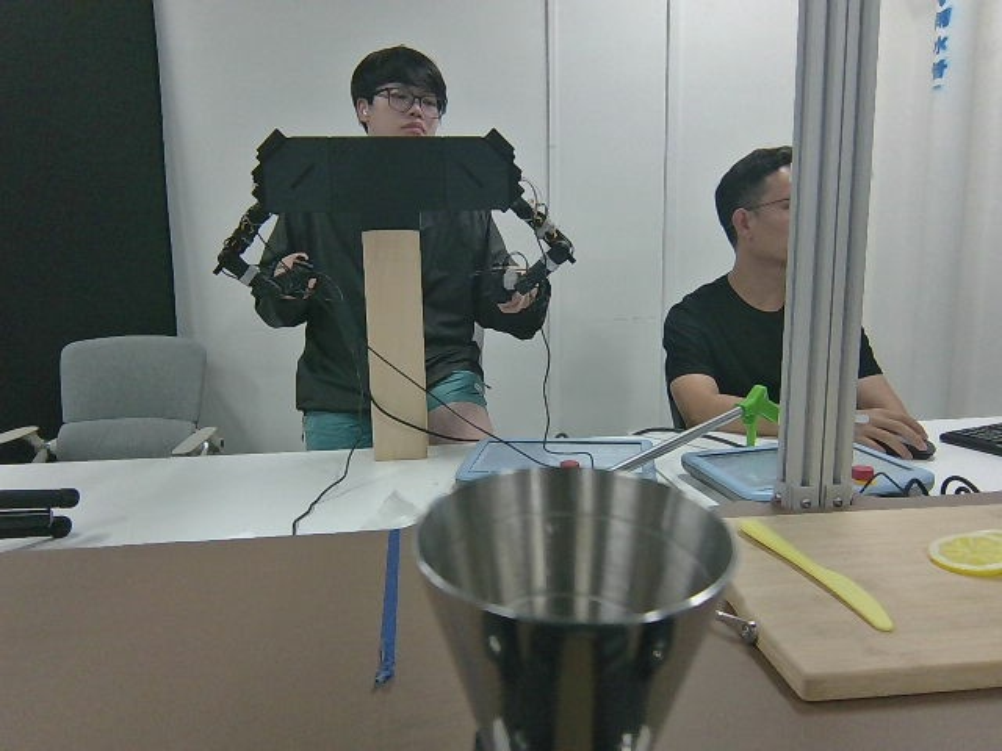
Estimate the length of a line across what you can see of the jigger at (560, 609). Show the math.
Physical size ≈ 8.2 cm
Edge pixels: (434, 609), (714, 609)
Size in the image = 714 - 434 = 280 px
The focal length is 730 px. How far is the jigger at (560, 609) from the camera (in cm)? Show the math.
Distance = focal length × physical size / size in the image = 730 × 8.2 / 280 = 21.4 cm
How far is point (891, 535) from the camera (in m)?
0.59
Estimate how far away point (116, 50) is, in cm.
215.0
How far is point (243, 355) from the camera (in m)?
2.44
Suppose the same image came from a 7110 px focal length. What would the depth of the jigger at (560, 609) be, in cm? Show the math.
Distance = focal length × physical size / size in the image = 7110 × 8.2 / 280 = 208.2 cm
